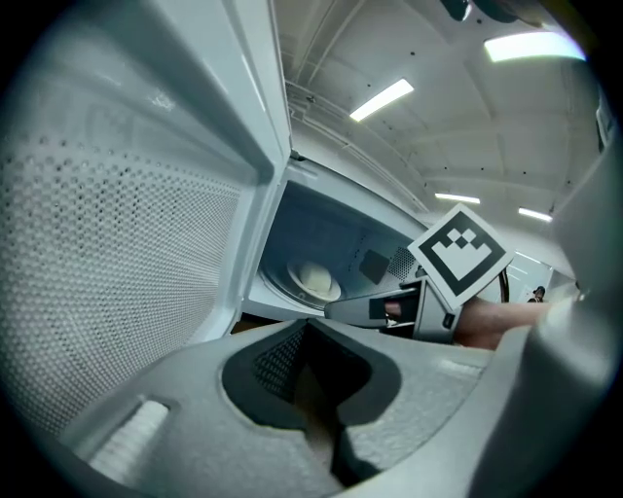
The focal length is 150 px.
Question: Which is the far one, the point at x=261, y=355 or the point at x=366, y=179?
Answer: The point at x=366, y=179.

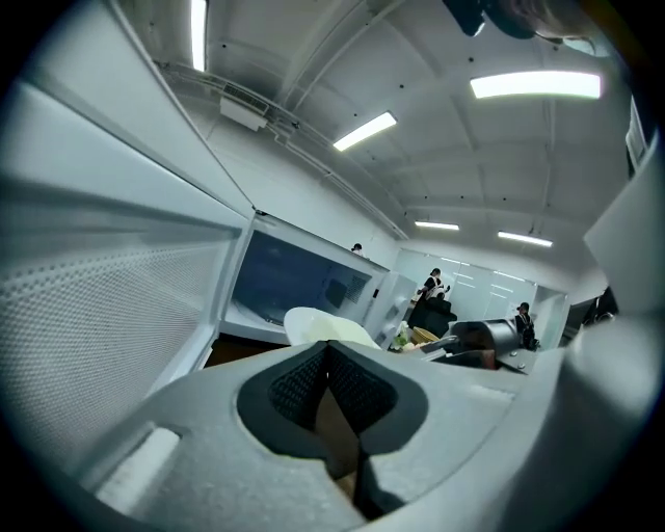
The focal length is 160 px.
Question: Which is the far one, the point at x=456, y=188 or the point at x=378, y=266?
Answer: The point at x=456, y=188.

